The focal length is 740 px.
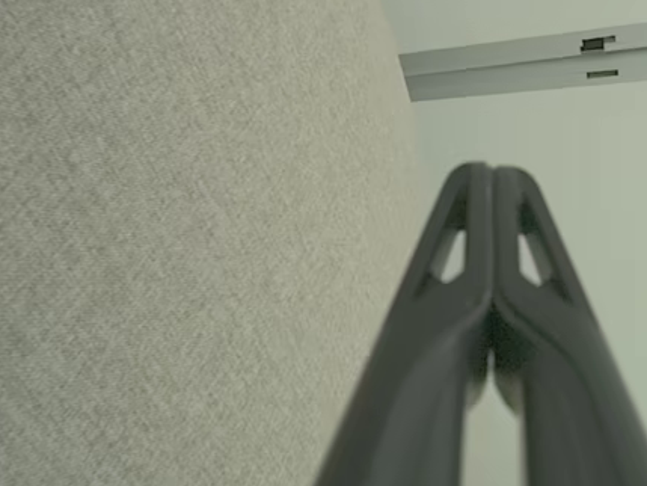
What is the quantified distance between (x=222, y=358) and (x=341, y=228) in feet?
0.335

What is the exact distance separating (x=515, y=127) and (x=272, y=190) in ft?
1.938

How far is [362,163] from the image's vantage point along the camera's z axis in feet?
1.190

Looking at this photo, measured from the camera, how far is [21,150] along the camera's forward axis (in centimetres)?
17.8

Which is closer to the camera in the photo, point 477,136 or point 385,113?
point 385,113

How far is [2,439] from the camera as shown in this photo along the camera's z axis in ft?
0.581

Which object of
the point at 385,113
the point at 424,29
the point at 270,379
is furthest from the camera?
the point at 424,29

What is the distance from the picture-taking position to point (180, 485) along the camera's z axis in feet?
0.758

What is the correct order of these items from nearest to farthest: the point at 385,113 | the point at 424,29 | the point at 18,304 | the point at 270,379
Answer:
the point at 18,304 < the point at 270,379 < the point at 385,113 < the point at 424,29

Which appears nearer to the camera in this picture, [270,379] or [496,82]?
[270,379]

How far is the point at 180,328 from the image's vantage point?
0.749 ft

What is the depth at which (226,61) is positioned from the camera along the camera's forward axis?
0.250 m

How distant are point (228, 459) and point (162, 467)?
3.3 centimetres

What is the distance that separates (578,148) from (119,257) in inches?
27.34

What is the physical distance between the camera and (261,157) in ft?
0.889

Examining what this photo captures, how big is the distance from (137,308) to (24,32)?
7.7 cm

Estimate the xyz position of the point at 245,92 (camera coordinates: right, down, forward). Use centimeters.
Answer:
(-2.7, -5.2, 26.0)

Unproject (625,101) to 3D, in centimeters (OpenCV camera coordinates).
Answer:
(32.3, -15.0, 74.6)

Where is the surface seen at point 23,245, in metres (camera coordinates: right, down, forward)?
(-0.066, 0.000, 0.179)

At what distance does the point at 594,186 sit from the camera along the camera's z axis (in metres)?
0.830

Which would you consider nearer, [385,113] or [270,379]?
[270,379]

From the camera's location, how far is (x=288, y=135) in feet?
0.947
